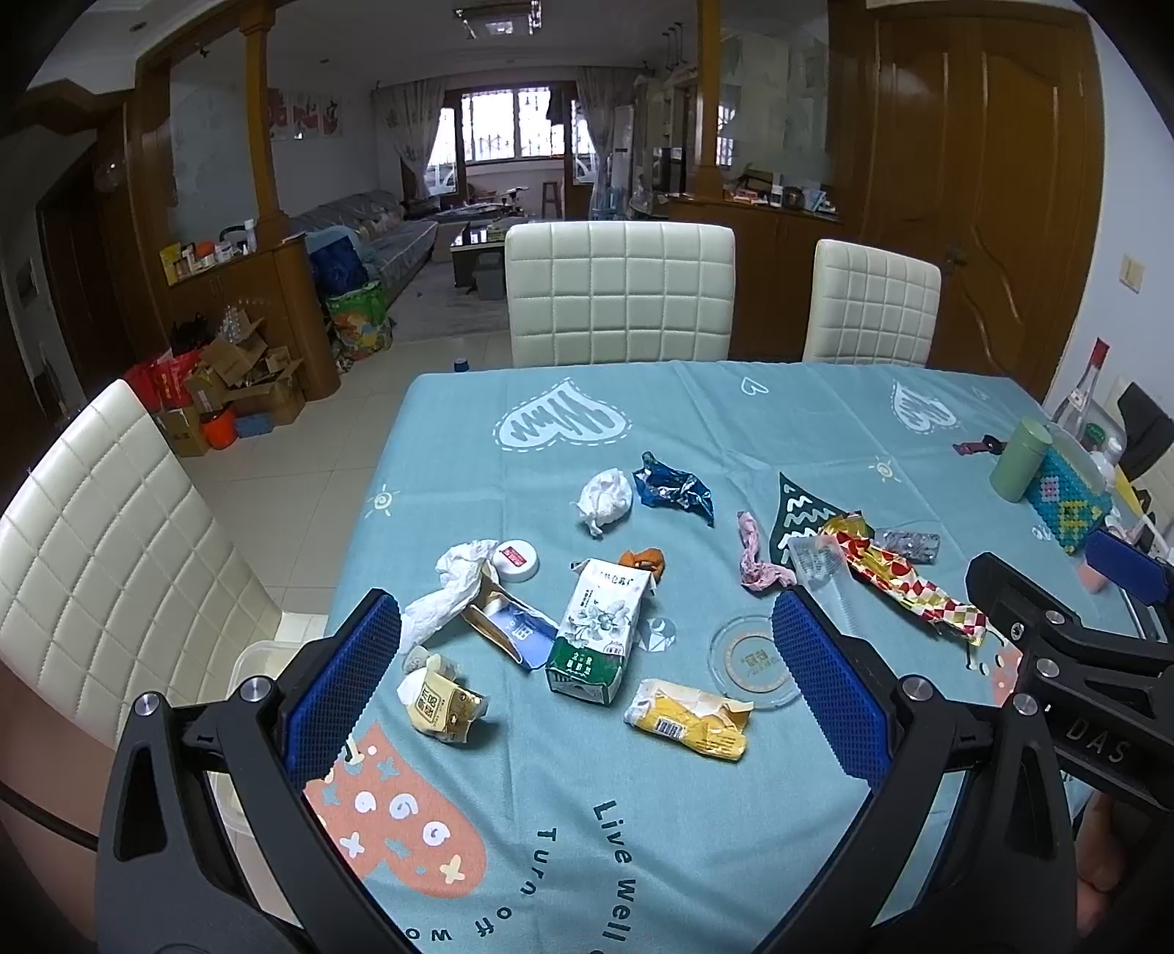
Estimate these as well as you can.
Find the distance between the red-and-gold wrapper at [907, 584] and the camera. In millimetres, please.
approximately 349 mm
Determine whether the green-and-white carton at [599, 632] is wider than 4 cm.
yep
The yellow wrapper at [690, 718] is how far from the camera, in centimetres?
approximately 26.5 cm
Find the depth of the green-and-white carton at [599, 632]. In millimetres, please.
approximately 305 mm
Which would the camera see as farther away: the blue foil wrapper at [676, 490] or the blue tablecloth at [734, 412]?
the blue tablecloth
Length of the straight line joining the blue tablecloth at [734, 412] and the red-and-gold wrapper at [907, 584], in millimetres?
approximately 319 mm
